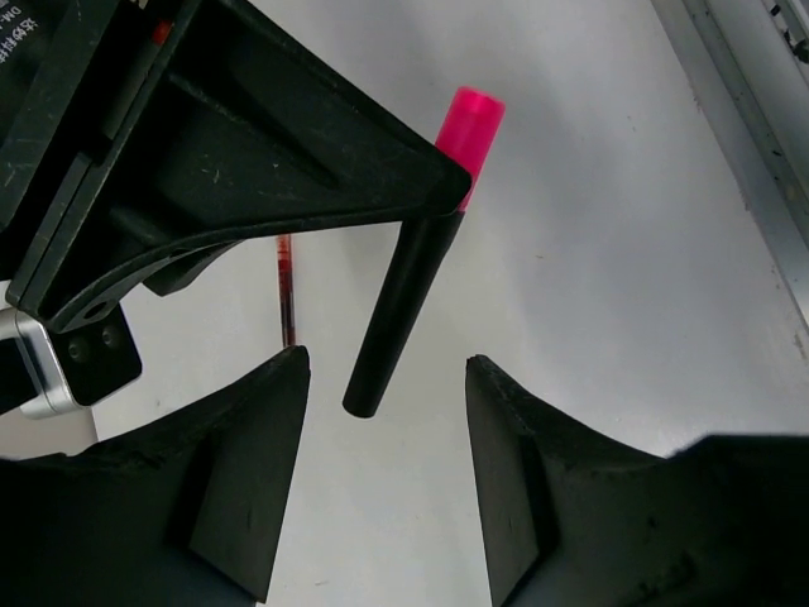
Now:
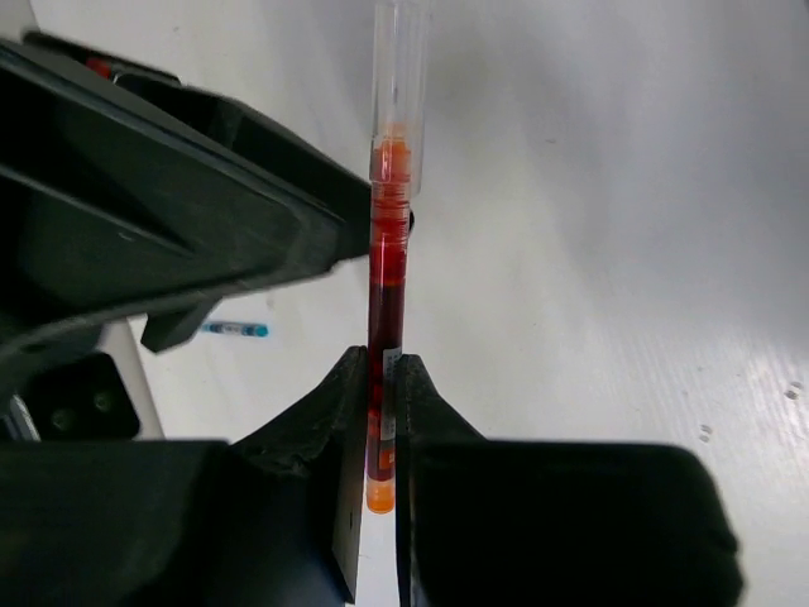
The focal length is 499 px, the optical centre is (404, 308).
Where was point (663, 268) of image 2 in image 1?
[641, 364]
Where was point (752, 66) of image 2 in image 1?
[697, 210]
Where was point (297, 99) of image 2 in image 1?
hidden
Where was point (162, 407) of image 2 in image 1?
hidden
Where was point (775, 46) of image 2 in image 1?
[712, 198]
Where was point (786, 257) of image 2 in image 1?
[738, 356]
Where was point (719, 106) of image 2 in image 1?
[676, 238]
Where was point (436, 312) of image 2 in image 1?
[436, 404]
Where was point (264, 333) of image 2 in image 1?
hidden
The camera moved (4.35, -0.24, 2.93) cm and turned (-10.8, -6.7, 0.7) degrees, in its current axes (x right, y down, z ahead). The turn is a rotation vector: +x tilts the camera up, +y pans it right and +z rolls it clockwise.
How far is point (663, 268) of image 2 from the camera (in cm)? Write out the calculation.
Match in image 1: (641, 364)
Lens distortion: small
Without the rotation = (641, 364) rotated by (10.8, 6.7, -0.7) degrees = (716, 267)
Shift in x = 716 - 663 = 53 px
Pixels from centre = 716 - 404 = 312 px
Depth = (focal length × move right - pixels from centre × move ahead) / shift = (499 × 4.35 - 312 × 2.93) / 53 = (2170.65 - 914.16) / 53 = 1256.49 / 53 = 23.7 cm
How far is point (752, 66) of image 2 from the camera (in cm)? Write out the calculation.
Match in image 1: (697, 210)
Lens distortion: small
Without the rotation = (697, 210) rotated by (10.8, 6.7, -0.7) degrees = (802, 89)
Shift in x = 802 - 752 = 50 px
Pixels from centre = 802 - 404 = 398 px
Depth = (focal length × move right - pixels from centre × move ahead) / shift = (499 × 4.35 - 398 × 2.93) / 50 = (2170.65 - 1166.14) / 50 = 1004.51 / 50 = 20.1 cm
